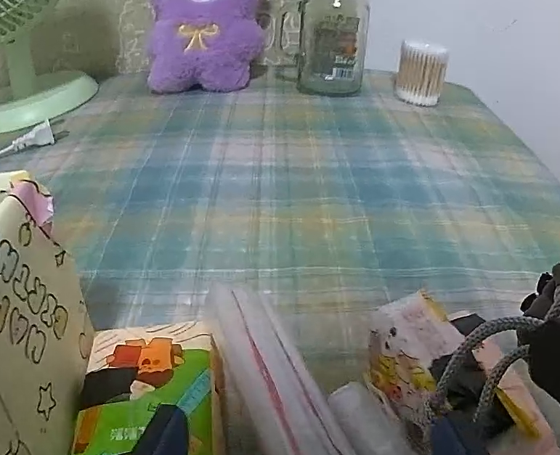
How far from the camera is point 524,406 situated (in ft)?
0.424

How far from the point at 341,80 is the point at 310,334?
34.9 centimetres

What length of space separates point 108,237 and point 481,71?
1.819ft

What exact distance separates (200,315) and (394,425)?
11.3 cm

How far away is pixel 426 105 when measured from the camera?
488 mm

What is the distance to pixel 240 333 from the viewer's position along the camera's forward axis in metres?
0.155

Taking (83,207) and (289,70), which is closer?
(83,207)

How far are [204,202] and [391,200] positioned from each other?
0.128 m

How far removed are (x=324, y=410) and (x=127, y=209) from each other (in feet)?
0.687

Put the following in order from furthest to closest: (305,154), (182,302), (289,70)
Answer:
1. (289,70)
2. (305,154)
3. (182,302)

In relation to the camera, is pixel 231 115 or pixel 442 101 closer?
pixel 231 115

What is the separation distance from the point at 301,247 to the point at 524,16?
531 mm

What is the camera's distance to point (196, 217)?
0.938 ft

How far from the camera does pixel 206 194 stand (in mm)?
310

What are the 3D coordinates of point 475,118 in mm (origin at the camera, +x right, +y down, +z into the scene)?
(218, -130, 466)

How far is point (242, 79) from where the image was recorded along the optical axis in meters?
0.497

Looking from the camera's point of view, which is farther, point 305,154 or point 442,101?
point 442,101

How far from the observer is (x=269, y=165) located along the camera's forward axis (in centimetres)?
34.5

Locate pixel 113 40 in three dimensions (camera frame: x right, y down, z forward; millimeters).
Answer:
(-229, -265, 552)

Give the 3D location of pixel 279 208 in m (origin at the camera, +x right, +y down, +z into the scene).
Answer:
(-0.001, -0.012, 0.295)

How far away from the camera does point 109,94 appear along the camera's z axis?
50.6cm

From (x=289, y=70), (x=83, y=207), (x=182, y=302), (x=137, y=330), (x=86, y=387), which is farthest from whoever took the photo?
(x=289, y=70)

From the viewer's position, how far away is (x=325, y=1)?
0.433 metres
